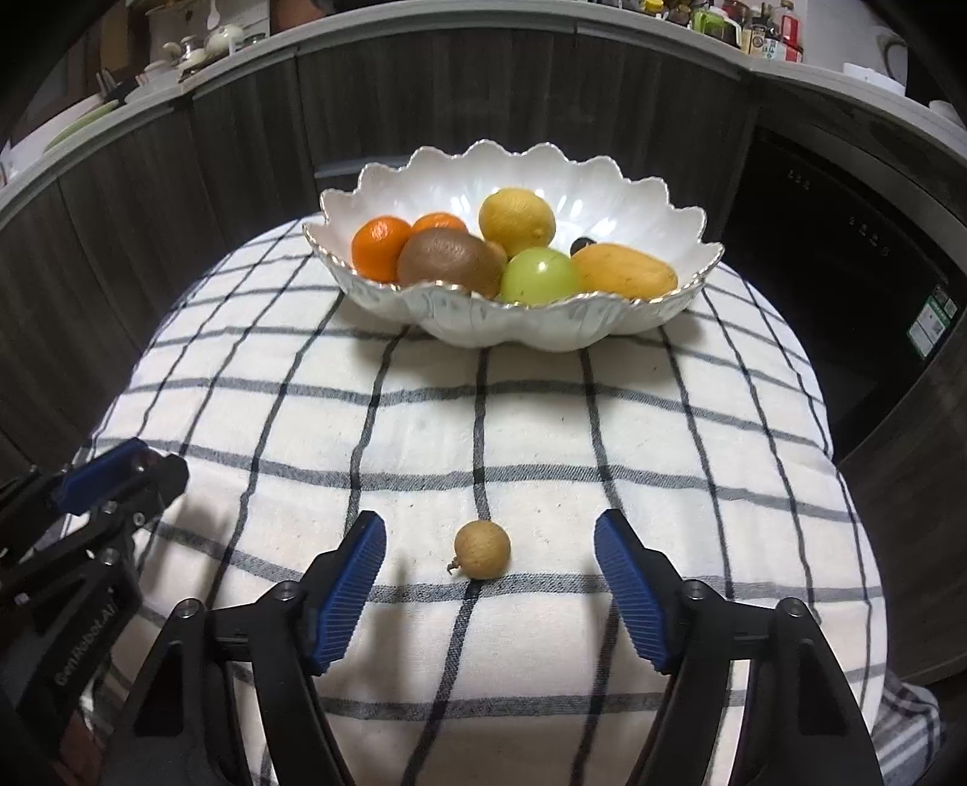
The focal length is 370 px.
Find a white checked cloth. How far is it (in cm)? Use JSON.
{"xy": [307, 413], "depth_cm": 19.2}
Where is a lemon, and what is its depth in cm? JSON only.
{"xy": [515, 219], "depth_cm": 23.2}
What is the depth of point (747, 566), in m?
0.140
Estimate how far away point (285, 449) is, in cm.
17.7
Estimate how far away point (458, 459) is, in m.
0.179
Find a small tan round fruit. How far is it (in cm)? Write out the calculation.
Position in the image: (481, 544)
Endpoints: (454, 543), (510, 557)
Span in the image = sqrt((510 - 454)^2 + (557 - 543)^2) = 58 px
Real span: about 2.2 cm
Distance from the camera = focal length * real span / span in the image = 370 * 2.2 / 58 = 14.0 cm
